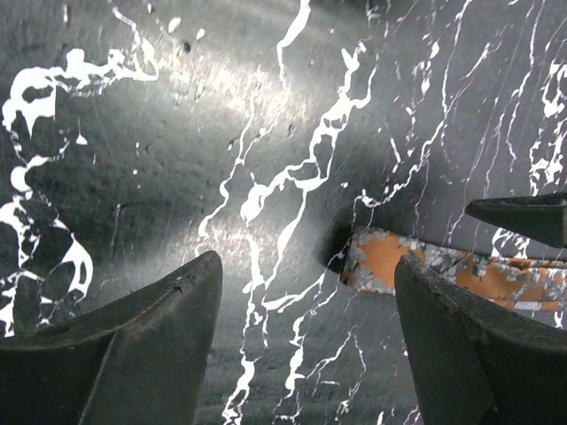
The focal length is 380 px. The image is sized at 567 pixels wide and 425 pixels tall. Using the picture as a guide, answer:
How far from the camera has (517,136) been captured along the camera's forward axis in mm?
281

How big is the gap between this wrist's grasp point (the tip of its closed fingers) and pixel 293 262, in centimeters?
8.1

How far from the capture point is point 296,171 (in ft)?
0.705

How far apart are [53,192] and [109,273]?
1.75 inches

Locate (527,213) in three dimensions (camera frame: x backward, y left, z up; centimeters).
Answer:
(-21.1, -14.2, -0.1)

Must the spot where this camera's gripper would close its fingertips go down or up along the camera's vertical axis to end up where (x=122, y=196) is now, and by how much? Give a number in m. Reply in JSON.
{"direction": "up", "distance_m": 0.027}

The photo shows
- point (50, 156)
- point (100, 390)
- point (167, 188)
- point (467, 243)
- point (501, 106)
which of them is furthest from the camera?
point (467, 243)

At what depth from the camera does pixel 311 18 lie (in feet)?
0.644

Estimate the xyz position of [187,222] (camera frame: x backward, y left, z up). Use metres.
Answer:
(-0.198, 0.048, -0.005)

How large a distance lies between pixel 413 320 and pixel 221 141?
0.413 ft

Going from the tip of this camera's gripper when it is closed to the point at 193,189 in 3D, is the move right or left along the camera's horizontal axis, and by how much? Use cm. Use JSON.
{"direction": "left", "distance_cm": 5.4}

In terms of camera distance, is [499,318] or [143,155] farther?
[143,155]

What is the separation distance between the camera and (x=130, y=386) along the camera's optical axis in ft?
0.254

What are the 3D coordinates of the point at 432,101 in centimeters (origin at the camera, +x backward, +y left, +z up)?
(-24.1, -9.7, 7.2)

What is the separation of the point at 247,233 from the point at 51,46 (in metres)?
0.119

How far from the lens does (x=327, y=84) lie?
209 mm

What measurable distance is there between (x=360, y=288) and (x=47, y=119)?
0.188 m

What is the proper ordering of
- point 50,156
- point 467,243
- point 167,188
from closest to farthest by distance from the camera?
point 50,156 → point 167,188 → point 467,243

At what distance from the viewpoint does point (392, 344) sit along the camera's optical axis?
0.924 feet

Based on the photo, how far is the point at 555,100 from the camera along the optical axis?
0.947ft

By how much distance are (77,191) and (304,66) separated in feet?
0.409

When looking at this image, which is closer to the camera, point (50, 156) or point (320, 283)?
point (50, 156)

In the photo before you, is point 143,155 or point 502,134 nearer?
point 143,155

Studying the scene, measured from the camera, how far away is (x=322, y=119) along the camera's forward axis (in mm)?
213

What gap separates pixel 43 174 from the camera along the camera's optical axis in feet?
0.554

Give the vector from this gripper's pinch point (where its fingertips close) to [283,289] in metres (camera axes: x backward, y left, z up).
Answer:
(-0.082, 0.009, -0.027)
